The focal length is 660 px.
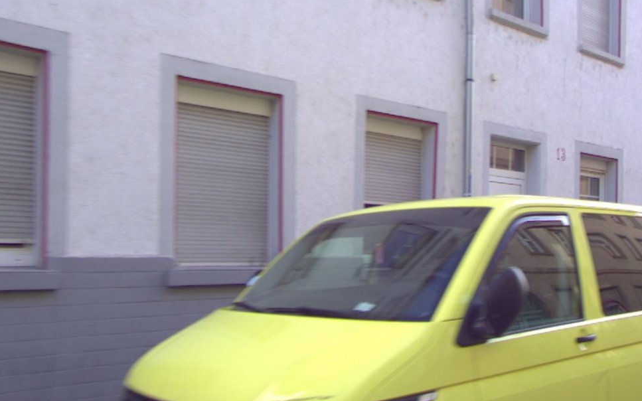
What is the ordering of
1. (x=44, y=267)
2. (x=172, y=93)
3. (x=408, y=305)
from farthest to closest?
1. (x=172, y=93)
2. (x=44, y=267)
3. (x=408, y=305)

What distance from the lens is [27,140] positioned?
5.27 m

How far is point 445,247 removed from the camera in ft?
9.94

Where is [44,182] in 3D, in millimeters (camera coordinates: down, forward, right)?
(-119, 5173, -2101)

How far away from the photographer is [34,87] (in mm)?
5301

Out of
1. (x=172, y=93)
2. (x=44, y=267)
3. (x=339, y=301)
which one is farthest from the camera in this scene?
(x=172, y=93)

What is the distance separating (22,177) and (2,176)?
14 cm

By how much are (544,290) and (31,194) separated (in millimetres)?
3899

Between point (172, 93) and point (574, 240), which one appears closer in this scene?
point (574, 240)

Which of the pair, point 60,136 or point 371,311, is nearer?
point 371,311

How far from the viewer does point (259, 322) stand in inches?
124

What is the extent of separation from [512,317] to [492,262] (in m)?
0.86

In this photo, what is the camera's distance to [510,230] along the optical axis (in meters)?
3.21

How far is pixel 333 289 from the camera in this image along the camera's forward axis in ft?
11.2

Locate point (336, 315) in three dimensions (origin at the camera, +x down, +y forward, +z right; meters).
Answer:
(0.52, 3.04, 0.08)

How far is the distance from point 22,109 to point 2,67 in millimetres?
322

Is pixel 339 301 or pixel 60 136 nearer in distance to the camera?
pixel 339 301

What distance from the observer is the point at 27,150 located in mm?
5273

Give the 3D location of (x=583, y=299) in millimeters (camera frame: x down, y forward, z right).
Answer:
(513, 3457, 1417)

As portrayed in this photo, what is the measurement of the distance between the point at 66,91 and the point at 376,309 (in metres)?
3.44

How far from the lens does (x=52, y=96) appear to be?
521 centimetres

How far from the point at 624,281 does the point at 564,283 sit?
597 mm

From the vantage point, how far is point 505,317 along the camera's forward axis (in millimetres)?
3772
